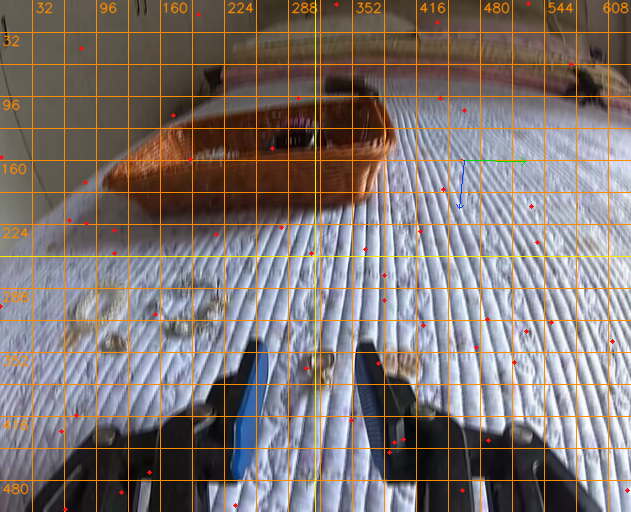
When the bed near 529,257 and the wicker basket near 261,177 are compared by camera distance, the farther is the wicker basket.
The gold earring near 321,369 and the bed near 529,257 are 176 mm apart.
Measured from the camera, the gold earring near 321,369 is 163 mm away.
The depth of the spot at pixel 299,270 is 230 mm.
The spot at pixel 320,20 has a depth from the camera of 1091 mm.
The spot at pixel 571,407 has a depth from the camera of 119 mm.
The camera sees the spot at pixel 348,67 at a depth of 1022 mm.
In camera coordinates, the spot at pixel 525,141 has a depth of 418 mm.
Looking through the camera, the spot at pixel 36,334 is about 201 mm away.
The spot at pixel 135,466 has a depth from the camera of 61 mm.
